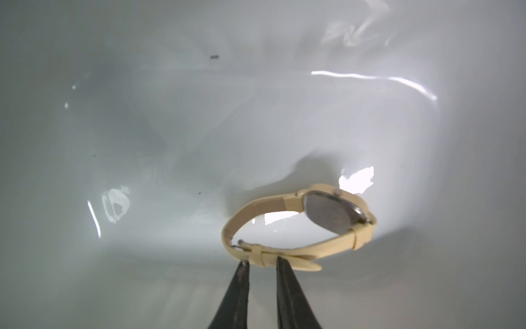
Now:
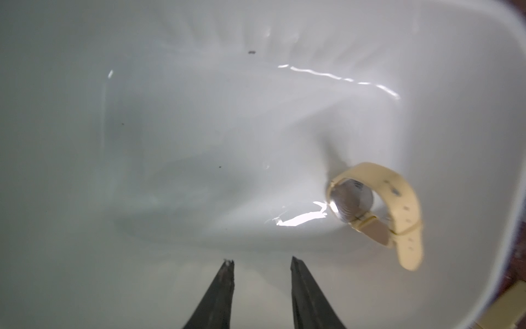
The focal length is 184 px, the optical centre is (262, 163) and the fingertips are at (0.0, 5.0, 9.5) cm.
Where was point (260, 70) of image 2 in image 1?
[228, 79]
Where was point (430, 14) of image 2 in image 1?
out of view
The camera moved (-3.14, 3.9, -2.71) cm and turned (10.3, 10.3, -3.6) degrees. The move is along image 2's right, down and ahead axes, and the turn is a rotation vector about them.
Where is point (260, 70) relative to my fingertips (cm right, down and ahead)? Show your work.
Same point in image 1: (228, 79)
Lens distortion: small
Without the rotation = (228, 79) rotated by (-10.3, -10.3, 3.6) degrees = (200, 111)
Shift in x = 200 - 260 = -60 px
Pixels from centre = 200 - 262 = -62 px
Depth = (focal length * move right - pixels from centre * move ahead) / shift = (184 * (-3.14) - (-62) * (-2.71)) / (-60) = (-577.76 - 168.02) / (-60) = -745.78 / (-60) = 12.4 cm
Right of the camera ~ -0.1 cm
Down from the camera ~ -5.9 cm
Offset = (right, down, depth) - fingertips = (-0.1, -5.9, 12.4) - (0.0, 5.0, 9.5) = (-0.1, -10.9, 2.9) cm
Between the fingers? no
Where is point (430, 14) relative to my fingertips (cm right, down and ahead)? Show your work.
Same point in image 1: out of view, so can't triangulate
Depth by eye ~ 8.1 cm
Right of the camera ~ 7.4 cm
Down from the camera ~ -6.2 cm
Offset = (right, down, depth) - fingertips = (7.4, -6.2, 8.1) - (0.0, 5.0, 9.5) = (7.4, -11.2, -1.4) cm
Between the fingers? no
